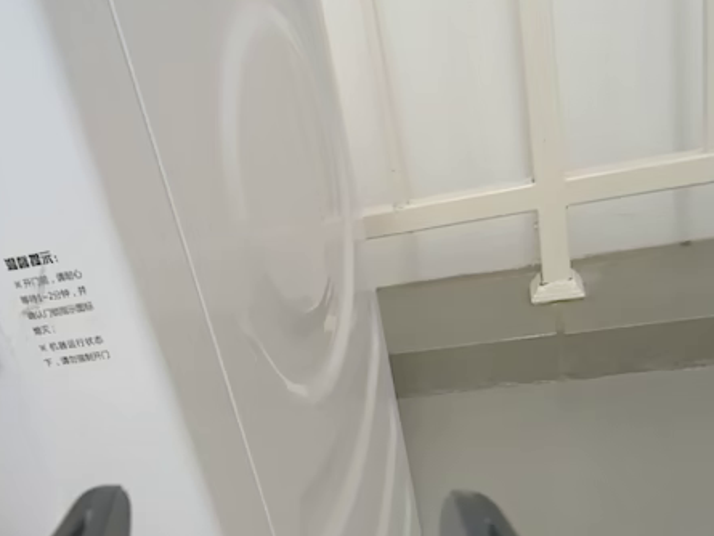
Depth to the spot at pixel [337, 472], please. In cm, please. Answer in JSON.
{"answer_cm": 42.9}
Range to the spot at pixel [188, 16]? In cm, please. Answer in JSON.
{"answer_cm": 29.7}
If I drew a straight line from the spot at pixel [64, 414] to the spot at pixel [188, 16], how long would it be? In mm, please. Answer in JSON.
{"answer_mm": 151}
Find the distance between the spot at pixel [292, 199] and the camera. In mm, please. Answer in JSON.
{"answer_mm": 404}
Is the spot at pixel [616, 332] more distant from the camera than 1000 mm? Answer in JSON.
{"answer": false}
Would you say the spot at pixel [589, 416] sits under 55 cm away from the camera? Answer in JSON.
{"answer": false}
